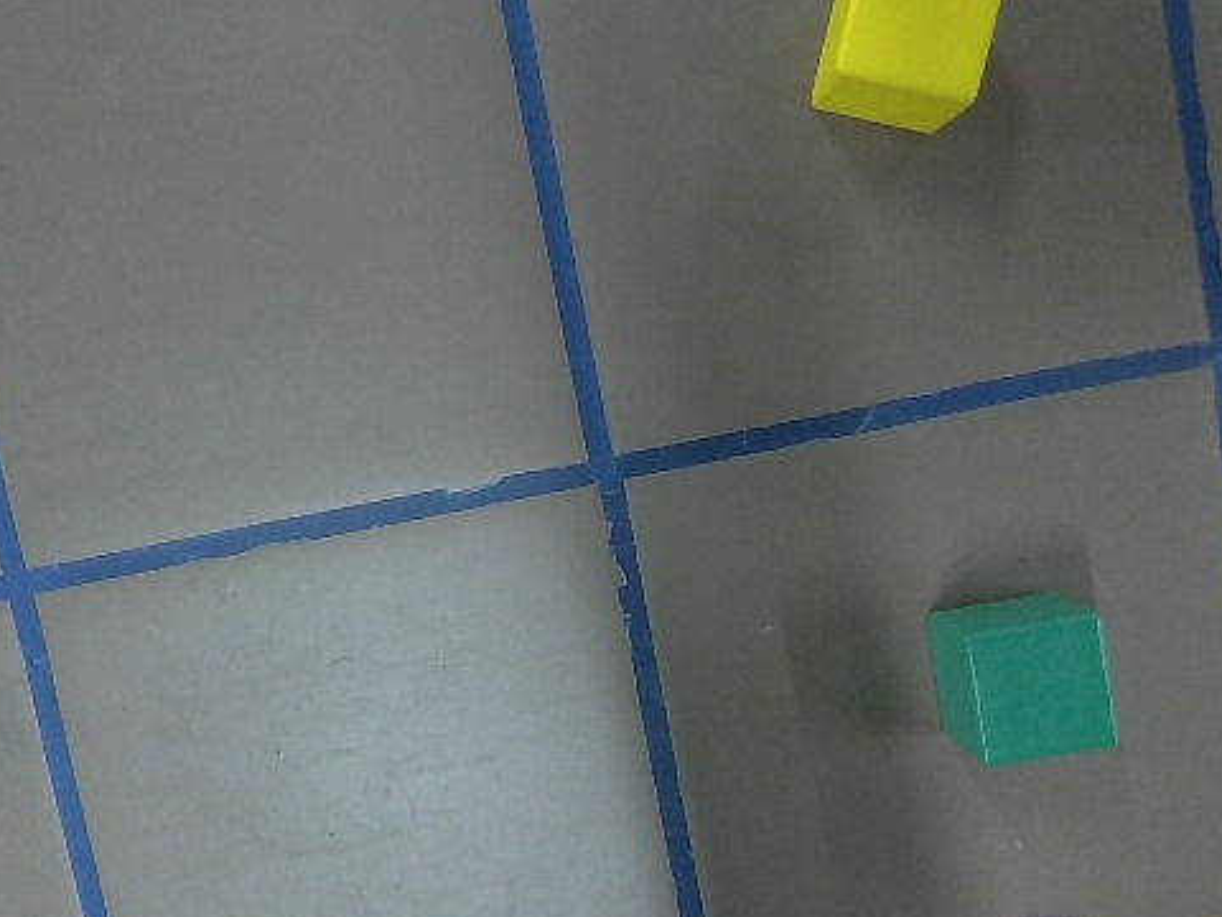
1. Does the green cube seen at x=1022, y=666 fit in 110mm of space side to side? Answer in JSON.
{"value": true}
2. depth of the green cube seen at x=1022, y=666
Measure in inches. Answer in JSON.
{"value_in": 16.5}
